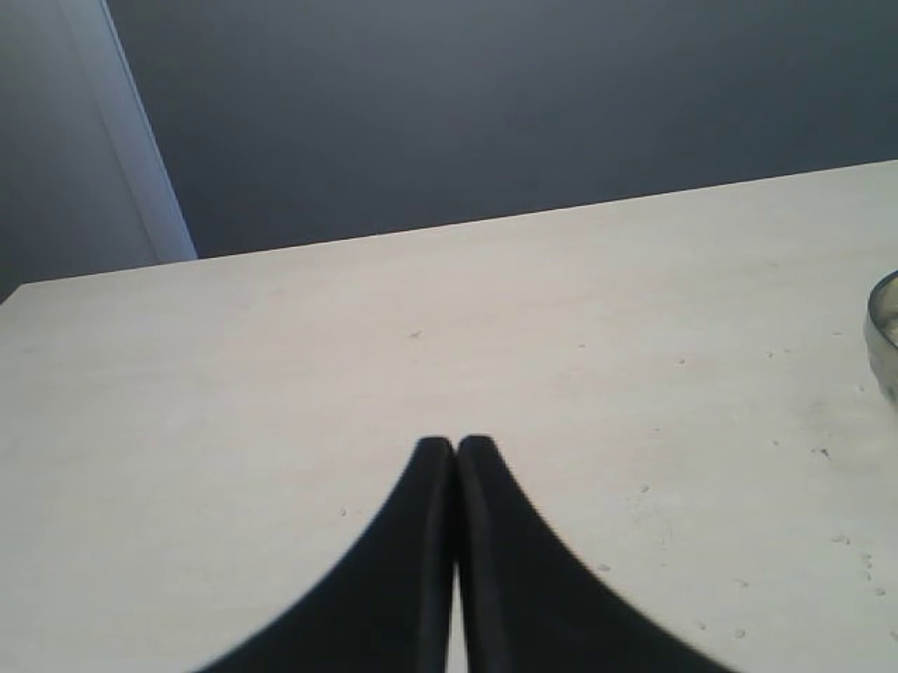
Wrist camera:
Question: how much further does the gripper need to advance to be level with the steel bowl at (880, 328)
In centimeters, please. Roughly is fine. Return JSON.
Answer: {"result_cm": 24}

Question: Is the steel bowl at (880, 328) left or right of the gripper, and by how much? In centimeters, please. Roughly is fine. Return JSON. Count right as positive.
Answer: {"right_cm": 22}

